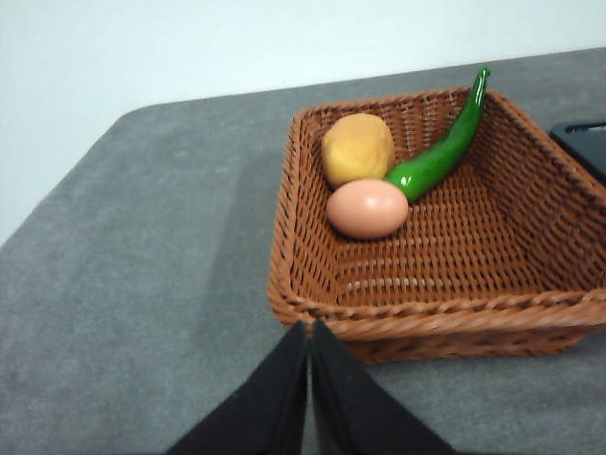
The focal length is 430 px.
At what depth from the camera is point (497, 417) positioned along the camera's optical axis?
8.40 inches

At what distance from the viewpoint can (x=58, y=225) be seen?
423mm

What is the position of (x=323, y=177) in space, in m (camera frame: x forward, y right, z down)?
(0.368, 0.017, -0.042)

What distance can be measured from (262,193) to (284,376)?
346 millimetres

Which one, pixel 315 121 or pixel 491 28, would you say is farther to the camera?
pixel 491 28

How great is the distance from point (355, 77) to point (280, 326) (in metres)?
0.528

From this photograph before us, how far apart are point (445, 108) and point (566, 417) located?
0.967ft

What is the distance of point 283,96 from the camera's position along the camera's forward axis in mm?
675

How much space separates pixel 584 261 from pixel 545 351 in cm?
5.5

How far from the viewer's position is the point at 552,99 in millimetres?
538

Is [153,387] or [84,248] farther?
[84,248]

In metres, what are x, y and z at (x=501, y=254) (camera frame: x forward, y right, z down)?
(0.299, 0.137, 0.019)

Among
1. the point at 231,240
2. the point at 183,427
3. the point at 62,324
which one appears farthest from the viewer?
the point at 231,240

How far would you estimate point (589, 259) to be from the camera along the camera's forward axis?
0.786ft

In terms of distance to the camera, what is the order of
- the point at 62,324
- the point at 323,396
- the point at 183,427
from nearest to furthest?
the point at 323,396 → the point at 183,427 → the point at 62,324

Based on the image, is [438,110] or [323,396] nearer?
[323,396]

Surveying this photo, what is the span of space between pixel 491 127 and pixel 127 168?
0.397 m

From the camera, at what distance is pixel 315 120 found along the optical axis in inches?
16.81

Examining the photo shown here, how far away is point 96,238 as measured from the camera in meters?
0.396

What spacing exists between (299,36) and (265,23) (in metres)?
0.053

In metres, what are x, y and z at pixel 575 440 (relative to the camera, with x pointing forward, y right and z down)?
(0.199, 0.126, 0.099)

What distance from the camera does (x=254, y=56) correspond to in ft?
2.207

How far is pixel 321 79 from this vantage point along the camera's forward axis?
2.290 ft
